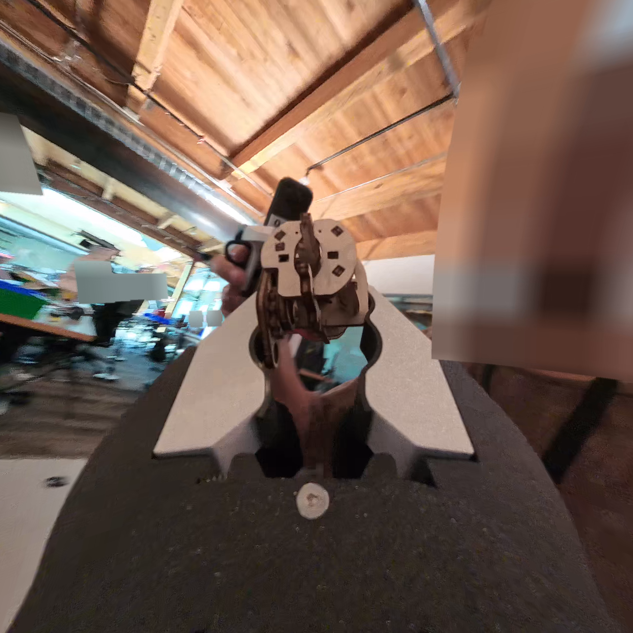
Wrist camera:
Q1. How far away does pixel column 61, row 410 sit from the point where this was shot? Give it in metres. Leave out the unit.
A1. 2.06

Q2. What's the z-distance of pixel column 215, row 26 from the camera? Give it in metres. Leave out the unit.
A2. 2.32

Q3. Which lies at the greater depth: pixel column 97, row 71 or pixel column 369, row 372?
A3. pixel column 97, row 71

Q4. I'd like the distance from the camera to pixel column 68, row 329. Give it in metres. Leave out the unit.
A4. 1.34

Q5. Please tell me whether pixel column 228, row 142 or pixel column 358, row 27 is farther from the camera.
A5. pixel column 228, row 142

